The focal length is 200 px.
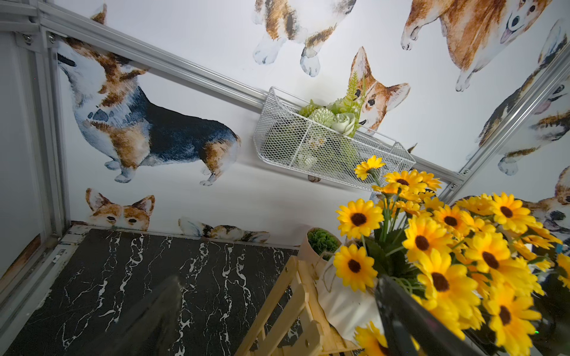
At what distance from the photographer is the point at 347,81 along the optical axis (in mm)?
494

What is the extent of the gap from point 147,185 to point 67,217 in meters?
0.197

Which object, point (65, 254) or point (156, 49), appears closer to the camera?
point (156, 49)

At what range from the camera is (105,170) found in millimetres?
446

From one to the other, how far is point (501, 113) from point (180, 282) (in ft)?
3.537

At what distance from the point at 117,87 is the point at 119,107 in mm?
38

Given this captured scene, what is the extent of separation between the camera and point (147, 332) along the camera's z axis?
7.1 cm

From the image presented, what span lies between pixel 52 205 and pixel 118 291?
0.749 feet

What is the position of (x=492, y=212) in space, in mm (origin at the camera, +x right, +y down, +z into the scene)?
(200, 34, 187)

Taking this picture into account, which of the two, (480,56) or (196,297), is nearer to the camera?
(196,297)

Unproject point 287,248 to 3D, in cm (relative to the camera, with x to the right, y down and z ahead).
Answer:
(3.0, 24.5, 69.4)

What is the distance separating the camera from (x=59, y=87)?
35.9 centimetres

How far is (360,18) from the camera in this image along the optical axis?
1.422 ft

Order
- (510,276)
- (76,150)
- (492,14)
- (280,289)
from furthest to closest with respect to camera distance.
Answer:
(492,14)
(76,150)
(280,289)
(510,276)

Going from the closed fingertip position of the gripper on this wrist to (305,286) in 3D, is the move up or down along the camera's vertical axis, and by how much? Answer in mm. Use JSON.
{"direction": "down", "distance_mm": 75}

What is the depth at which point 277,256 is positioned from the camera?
64.6 cm

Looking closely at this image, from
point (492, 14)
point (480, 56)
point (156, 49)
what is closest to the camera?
point (156, 49)

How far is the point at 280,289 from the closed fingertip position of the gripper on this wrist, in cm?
21.4

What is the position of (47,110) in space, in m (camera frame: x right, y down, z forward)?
(-0.407, -0.104, 0.349)

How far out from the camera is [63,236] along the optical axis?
0.462m

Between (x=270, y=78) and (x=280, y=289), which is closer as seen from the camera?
(x=280, y=289)

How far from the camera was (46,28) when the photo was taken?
0.302 m

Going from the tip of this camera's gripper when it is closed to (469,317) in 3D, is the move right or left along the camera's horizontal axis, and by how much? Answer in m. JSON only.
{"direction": "right", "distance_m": 0.113}

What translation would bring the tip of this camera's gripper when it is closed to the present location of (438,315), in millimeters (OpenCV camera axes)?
(96, 29, 24)

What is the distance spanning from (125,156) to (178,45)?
0.834 feet

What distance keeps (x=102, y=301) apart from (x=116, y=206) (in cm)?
20.0

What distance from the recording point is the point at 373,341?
122mm
